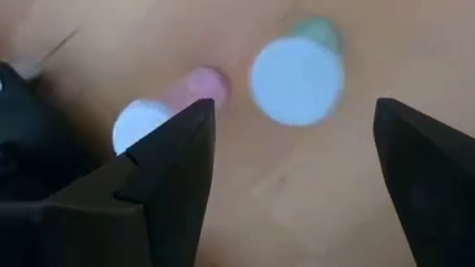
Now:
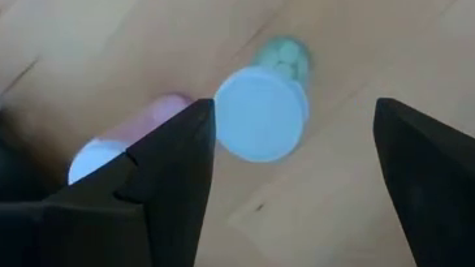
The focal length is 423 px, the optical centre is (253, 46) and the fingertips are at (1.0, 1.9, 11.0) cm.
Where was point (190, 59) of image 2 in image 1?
[224, 34]
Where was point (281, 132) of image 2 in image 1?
[316, 96]
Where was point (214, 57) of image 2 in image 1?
[247, 33]
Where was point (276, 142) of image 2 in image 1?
[310, 106]
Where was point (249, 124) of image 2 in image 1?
[286, 87]
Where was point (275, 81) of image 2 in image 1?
[313, 49]
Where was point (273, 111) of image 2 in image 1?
[310, 77]
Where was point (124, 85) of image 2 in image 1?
[161, 55]
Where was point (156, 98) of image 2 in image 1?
[193, 69]
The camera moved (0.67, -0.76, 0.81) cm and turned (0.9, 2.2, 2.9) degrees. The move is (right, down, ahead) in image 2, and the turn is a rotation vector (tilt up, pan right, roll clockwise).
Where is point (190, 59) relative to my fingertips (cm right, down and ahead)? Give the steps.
Same point in image 1: (224, 34)
Lens distortion: small
Without the rotation = (224, 34) rotated by (-0.9, -2.2, -2.9) degrees = (207, 43)
Disparity in x = 207 − 190 = 17 px
Pixels from centre = 207 − 253 = -46 px
Depth = (focal length × move right − pixels from centre × move ahead) / disparity = (423 × 0.67 − (-46) × 0.81) / 17 = (283.41 − (-37.26)) / 17 = 320.67 / 17 = 18.9 cm
Right of the camera = (x − centre x) × depth / focal length = (190 − 253) × 18.9 / 423 = -2.8 cm
Down from the camera = (y − centre y) × depth / focal length = (59 − 46) × 18.9 / 423 = 0.6 cm
From the fingertips = (right, down, depth) − fingertips = (-2.8, 0.6, 18.9) − (1.0, 1.9, 11.0) = (-3.8, -1.3, 7.9) cm
Between the fingers? no
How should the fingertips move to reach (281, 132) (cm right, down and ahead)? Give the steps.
Same point in image 1: (316, 96)
Lens distortion: small
Without the rotation = (316, 96) rotated by (-0.9, -2.2, -2.9) degrees = (302, 100)
Disparity in y = 100 − 132 = -32 px
Pixels from centre = 100 − 46 = 54 px
Depth = (focal length × move down − pixels from centre × move ahead) / disparity = (423 × (-0.76) − 54 × 0.81) / (-32) = (-321.48 − 43.74) / (-32) = -365.22 / (-32) = 11.4 cm
Right of the camera = (x − centre x) × depth / focal length = (281 − 253) × 11.4 / 423 = 0.8 cm
Down from the camera = (y − centre y) × depth / focal length = (132 − 46) × 11.4 / 423 = 2.3 cm
From the fingertips = (right, down, depth) − fingertips = (0.8, 2.3, 11.4) − (1.0, 1.9, 11.0) = (-0.2, 0.4, 0.4) cm
Between the fingers? yes
